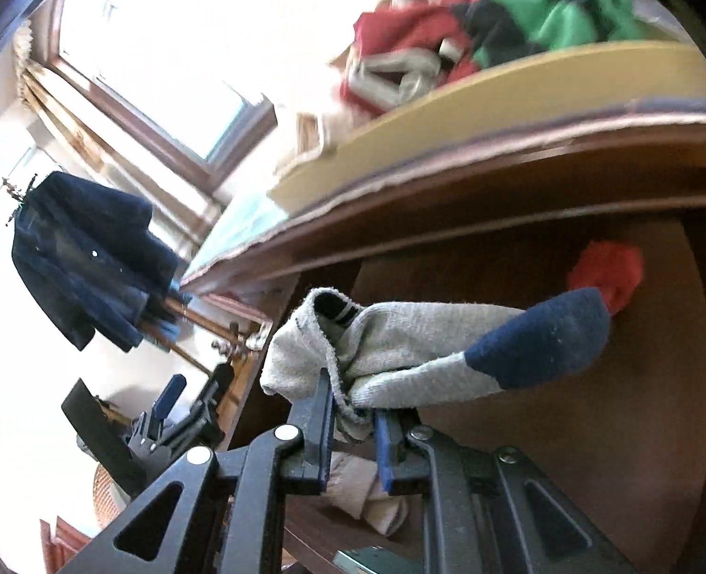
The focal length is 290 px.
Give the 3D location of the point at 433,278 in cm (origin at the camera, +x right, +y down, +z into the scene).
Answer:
(8.9, -1.0, 31.0)

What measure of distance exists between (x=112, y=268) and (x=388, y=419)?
1.214 metres

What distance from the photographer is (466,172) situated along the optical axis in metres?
0.127

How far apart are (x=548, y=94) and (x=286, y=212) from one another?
21.1 cm

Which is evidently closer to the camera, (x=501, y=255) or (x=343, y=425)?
(x=343, y=425)

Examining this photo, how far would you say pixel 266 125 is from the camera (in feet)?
2.777

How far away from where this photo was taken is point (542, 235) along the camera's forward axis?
241mm

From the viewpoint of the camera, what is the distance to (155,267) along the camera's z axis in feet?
3.180

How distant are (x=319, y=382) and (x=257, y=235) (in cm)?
22.0

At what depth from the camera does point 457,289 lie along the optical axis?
281mm

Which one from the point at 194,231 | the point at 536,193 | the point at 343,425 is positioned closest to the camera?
the point at 343,425

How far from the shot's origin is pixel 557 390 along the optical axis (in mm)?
166

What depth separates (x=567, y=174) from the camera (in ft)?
0.325

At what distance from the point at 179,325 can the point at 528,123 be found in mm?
1539

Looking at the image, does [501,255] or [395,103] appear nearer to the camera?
[395,103]

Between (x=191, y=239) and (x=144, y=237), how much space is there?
42.7 cm

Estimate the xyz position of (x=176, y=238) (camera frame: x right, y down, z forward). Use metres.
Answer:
(-0.925, -0.266, 1.303)

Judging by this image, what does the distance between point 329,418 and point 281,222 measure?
205 mm

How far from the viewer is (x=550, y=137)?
95 millimetres

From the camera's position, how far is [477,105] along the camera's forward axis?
10.3cm

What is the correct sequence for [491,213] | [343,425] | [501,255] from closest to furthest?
[343,425]
[491,213]
[501,255]

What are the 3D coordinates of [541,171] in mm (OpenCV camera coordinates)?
(87, -55, 105)

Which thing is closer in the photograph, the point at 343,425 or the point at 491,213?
the point at 343,425
